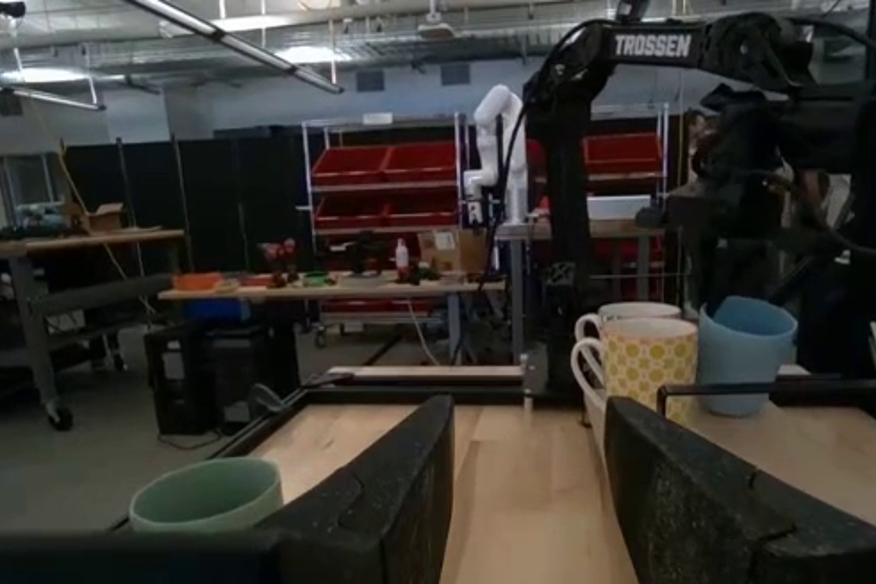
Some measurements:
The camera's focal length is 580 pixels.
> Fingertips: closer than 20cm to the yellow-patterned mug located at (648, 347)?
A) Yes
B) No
B
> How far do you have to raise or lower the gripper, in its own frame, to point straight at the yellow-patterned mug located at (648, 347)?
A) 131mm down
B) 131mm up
A
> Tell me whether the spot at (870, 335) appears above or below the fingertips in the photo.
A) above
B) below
A
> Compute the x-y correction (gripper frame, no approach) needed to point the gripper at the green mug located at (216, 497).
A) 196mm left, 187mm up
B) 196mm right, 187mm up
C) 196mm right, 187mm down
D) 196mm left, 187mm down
D
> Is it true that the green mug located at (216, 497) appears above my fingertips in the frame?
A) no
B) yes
A
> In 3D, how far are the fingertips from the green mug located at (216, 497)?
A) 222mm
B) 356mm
B
